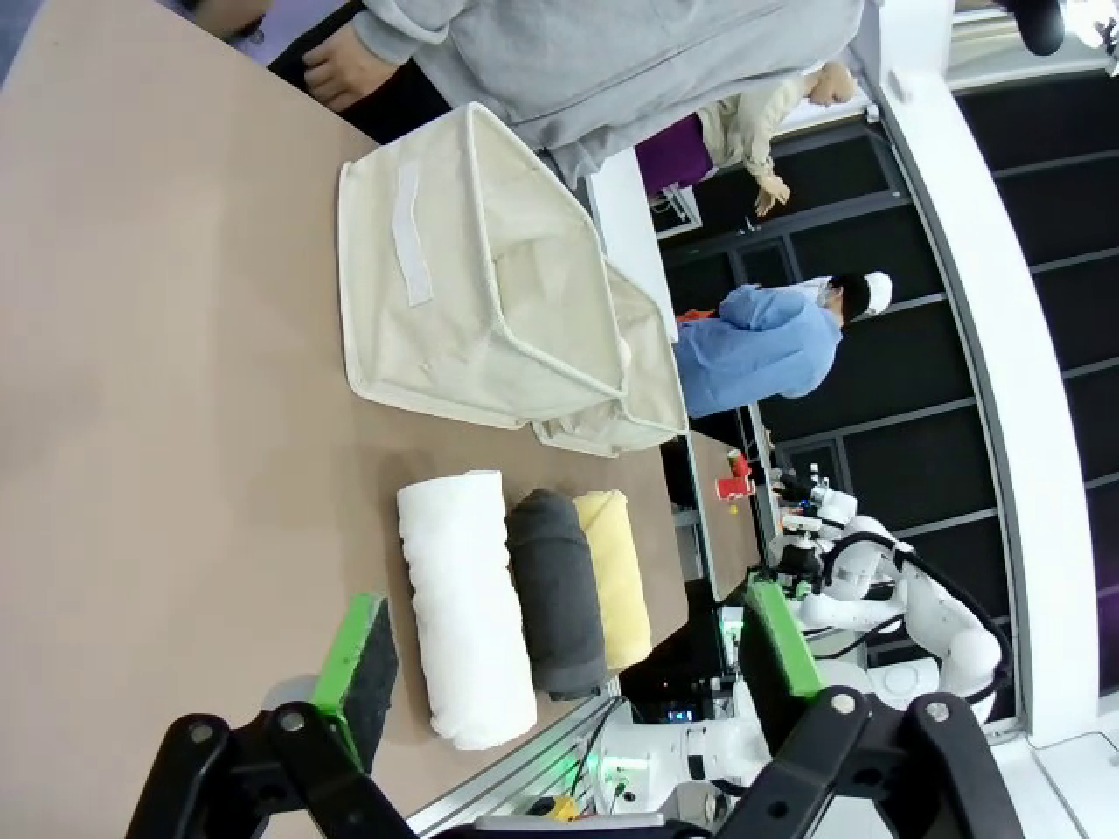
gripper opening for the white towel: 8.2 cm
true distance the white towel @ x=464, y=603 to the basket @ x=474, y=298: 21.7 cm
